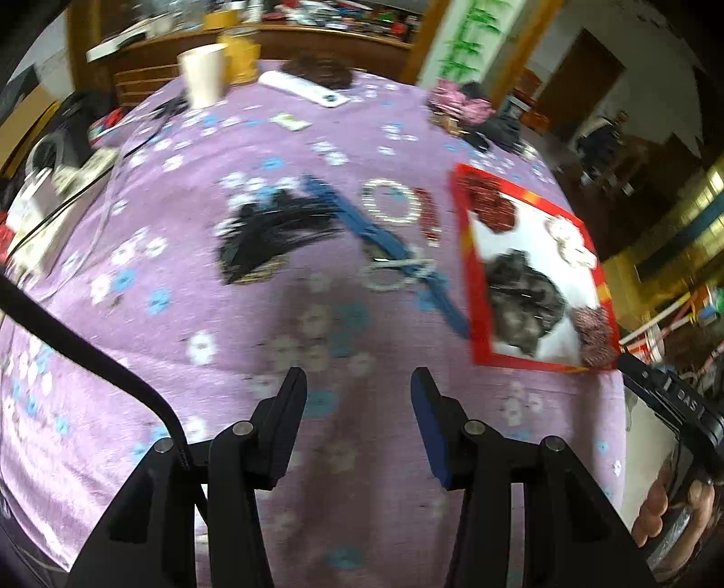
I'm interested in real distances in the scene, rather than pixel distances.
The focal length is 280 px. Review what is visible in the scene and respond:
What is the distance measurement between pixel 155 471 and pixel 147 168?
35.6 centimetres

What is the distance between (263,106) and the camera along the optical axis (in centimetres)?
33.7

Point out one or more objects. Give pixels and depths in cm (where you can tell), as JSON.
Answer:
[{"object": "pearl bracelet", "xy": [392, 206]}, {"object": "black hair clip", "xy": [263, 240], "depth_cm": 20.9}, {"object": "red bead bracelet", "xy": [428, 217]}, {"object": "red-rimmed white tray", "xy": [471, 290], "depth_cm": 25.5}, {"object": "pearl strand", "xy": [398, 274]}, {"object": "yellow jar", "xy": [240, 54]}]

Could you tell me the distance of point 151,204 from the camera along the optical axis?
0.224 meters

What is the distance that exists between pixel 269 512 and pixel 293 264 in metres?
0.200

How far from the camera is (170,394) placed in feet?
0.536

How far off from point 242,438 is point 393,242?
221 mm

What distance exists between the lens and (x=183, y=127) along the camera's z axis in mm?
285

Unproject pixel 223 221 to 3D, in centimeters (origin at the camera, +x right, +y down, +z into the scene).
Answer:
(-13.1, -7.8, 23.6)

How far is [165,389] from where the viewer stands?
0.536 feet

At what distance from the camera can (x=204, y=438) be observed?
0.157 m

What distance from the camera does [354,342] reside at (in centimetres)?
21.7

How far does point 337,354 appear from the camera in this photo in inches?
8.22

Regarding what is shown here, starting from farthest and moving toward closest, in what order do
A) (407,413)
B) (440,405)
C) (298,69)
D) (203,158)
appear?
(298,69), (203,158), (407,413), (440,405)

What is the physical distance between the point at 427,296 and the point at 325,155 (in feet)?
0.699

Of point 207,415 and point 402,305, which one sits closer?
point 207,415

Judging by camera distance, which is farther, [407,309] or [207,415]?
[407,309]

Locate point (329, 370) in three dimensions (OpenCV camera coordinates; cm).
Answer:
(-2.3, 5.0, 20.2)
